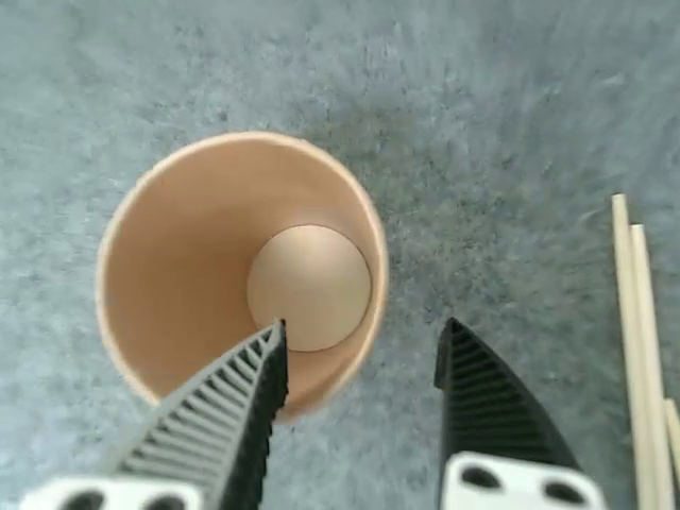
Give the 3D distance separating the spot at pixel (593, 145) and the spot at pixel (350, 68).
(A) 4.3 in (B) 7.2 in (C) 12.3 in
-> A
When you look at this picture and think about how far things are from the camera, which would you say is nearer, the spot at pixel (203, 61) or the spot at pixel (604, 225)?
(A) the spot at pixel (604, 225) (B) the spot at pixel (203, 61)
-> A
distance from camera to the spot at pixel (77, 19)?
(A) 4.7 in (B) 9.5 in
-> B
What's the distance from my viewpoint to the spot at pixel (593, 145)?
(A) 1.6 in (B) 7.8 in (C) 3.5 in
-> B
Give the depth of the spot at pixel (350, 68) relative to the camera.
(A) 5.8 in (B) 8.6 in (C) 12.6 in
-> B
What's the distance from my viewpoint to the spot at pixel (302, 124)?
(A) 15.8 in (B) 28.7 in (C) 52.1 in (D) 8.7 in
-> D
